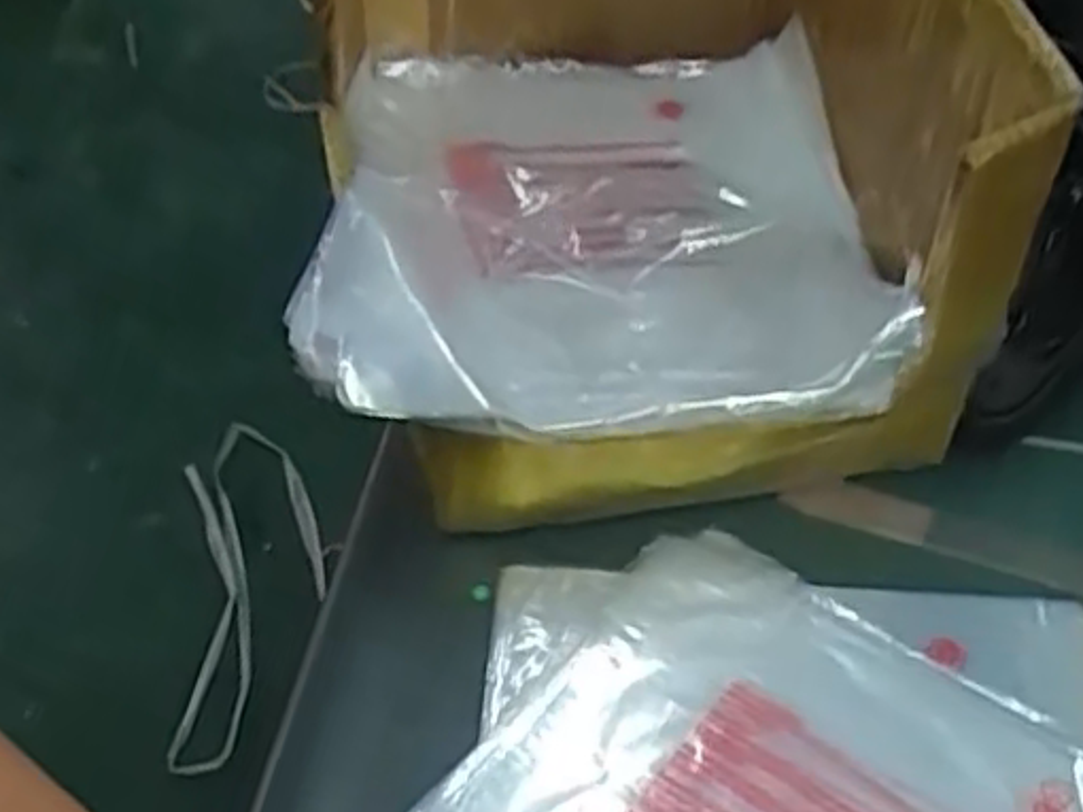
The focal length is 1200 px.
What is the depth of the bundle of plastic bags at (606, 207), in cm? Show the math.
Opposite edges: (286, 339), (918, 292)
Physical span ≈ 37.4 cm
Span in pixels = √((918 − 286)² + (339 − 292)²) = 634 px
Distance = focal length × physical span / span in pixels = 1200 × 37.4 / 634 = 70.8 cm
